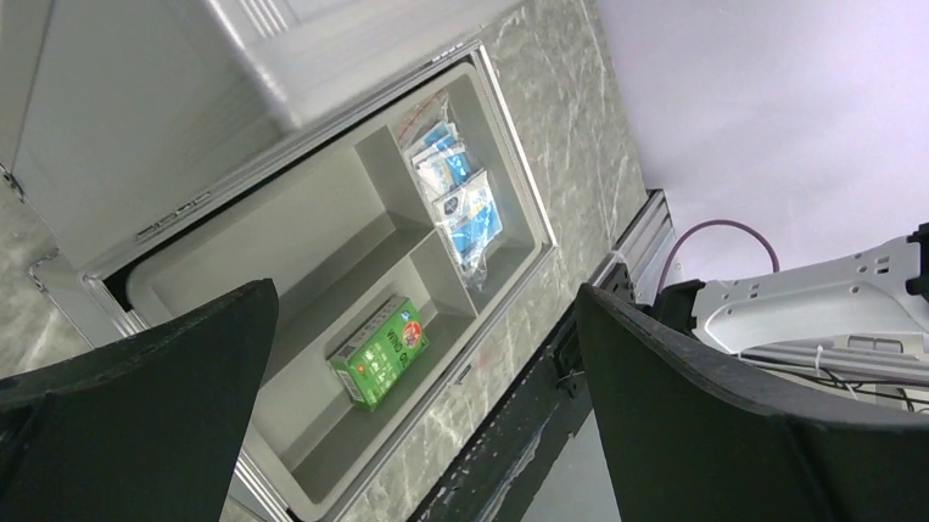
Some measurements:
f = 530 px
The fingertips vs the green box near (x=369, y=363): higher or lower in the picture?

The fingertips are higher in the picture.

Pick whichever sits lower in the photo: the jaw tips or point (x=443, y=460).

In the photo, point (x=443, y=460) appears lower than the jaw tips.

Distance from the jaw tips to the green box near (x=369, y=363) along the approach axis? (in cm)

The green box near (x=369, y=363): 4.3 cm.

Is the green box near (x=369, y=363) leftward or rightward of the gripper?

Should be left.

